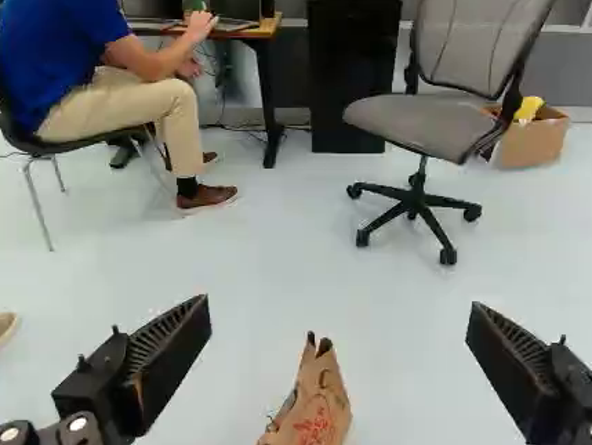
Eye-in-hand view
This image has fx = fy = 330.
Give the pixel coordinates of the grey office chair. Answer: 451,67
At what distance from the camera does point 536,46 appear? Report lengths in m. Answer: 1.98
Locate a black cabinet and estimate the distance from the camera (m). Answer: 355,67, 1.76 meters
